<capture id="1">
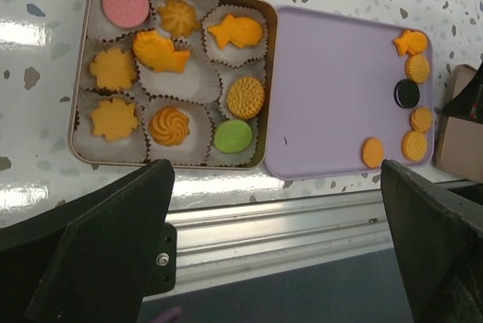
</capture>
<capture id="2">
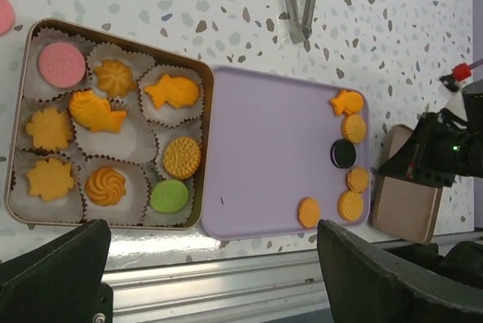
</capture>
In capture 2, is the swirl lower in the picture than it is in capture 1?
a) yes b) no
a)
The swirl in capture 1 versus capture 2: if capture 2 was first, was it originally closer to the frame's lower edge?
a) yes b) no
a)
